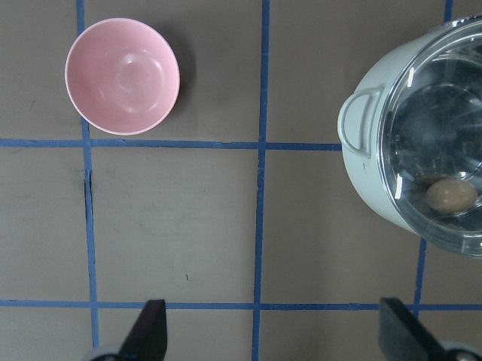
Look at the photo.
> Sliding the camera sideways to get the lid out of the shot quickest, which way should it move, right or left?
left
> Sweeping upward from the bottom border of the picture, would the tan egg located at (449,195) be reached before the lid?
yes
